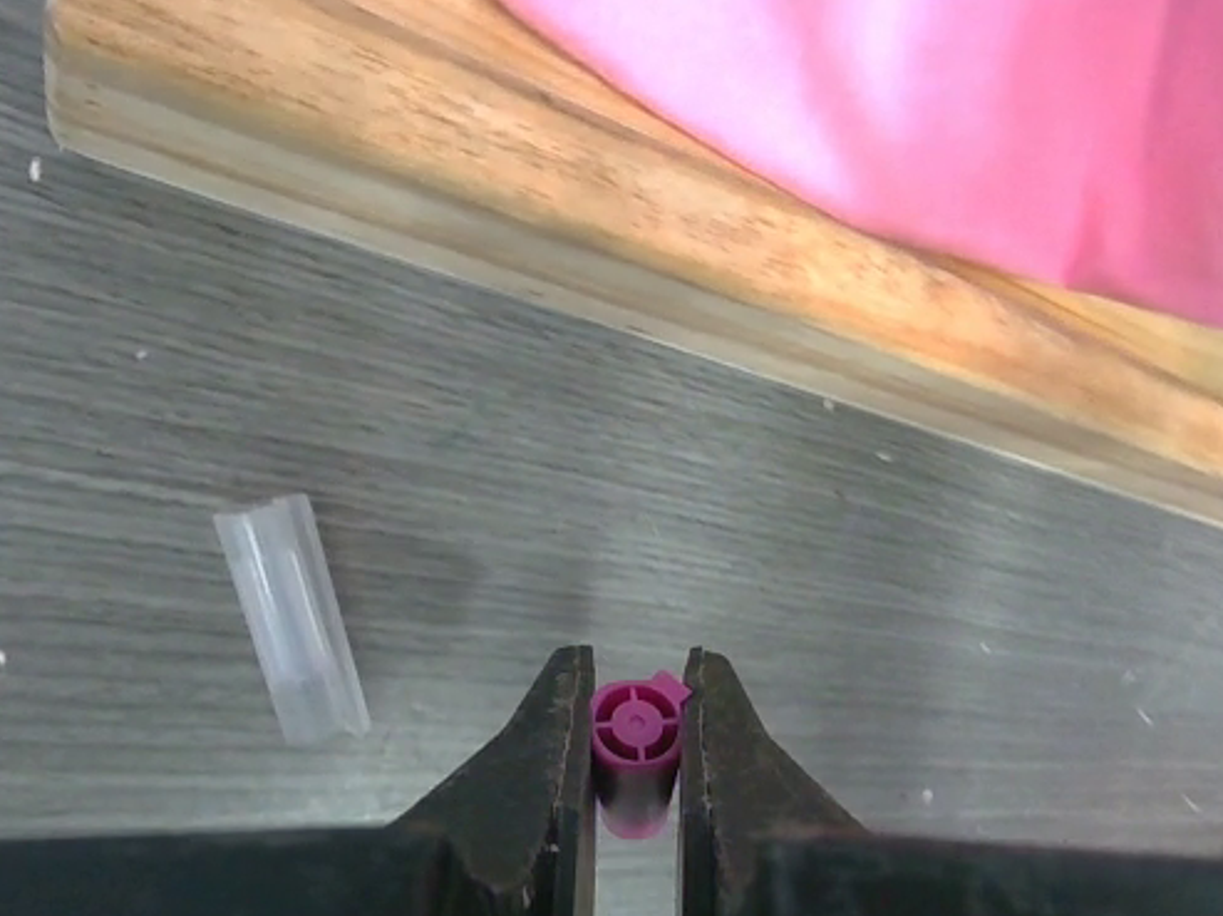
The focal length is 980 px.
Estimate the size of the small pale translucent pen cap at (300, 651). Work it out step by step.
Real span ≈ 4.2 cm
Edges: (260, 507), (325, 739)
Apparent span = √((325 - 260)² + (739 - 507)²) = 241 px
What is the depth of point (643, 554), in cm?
19.9
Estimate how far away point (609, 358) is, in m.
0.188
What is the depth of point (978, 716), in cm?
26.0
